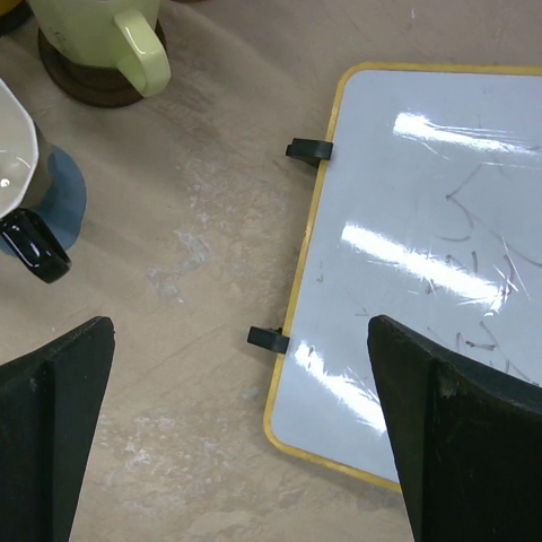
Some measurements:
The lateral offset of the whiteboard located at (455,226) from the gripper fingertips is 14.7 cm to the right.
For the fingertips to be even with the dark brown coaster located at (98,87), the arm must advance 22.7 cm.
The TCP must translate sideways to align with the dark brown coaster located at (98,87), by 10.4 cm to the left.
Ignoring sideways offset, the whiteboard is ahead of the fingertips along the gripper's pointing direction by 13.5 cm.
